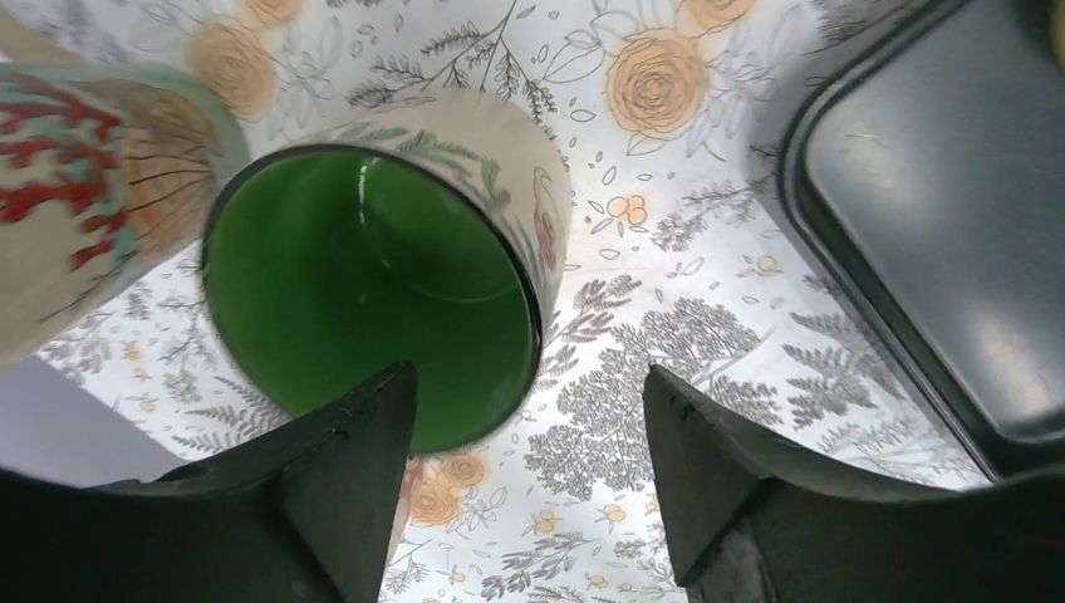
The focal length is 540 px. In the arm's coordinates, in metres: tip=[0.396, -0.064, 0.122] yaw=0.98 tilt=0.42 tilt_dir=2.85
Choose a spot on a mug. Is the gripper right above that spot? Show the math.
Mug: pixel (386, 235)
Where the gripper would land: (528, 369)
Gap right in the image ≈ -0.080 m
Gap up in the image ≈ 0.001 m
Image right, in the arm's axes = (cos(yaw), sin(yaw)) = (cos(0.98), sin(0.98)) = (0.557, 0.830)
Image up, in the arm's axes = (-sin(yaw), cos(yaw)) = (-0.830, 0.557)
Move = gap right * image right + gap up * image up = -0.080 * (0.557, 0.830) + 0.001 * (-0.830, 0.557) = (-0.045, -0.066) m
Goal = tip + move = (0.396, -0.064) + (-0.045, -0.066) = (0.351, -0.130) m
Distance to move = sqrt((-0.045)^2 + (-0.066)^2) = 0.080 m
Lined up (within 0.02 m)? 0.080 >= 0.02, so no
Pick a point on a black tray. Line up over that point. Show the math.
Black tray: pixel (922, 166)
Where the gripper would land: (528, 369)
Gap right in the image ≈ 0.144 m
Gap up in the image ≈ 0.039 m
Image right, in the arm's axes = (cos(yaw), sin(yaw)) = (cos(0.98), sin(0.98)) = (0.557, 0.830)
Image up, in the arm's axes = (-sin(yaw), cos(yaw)) = (-0.830, 0.557)
Move = gap right * image right + gap up * image up = 0.144 * (0.557, 0.830) + 0.039 * (-0.830, 0.557) = (0.048, 0.141) m
Goal = tip + move = (0.396, -0.064) + (0.048, 0.141) = (0.444, 0.077) m
Distance to move = sqrt(0.048^2 + 0.141^2) = 0.149 m
Already lined up (within 0.02 m)? 0.149 >= 0.02, so no
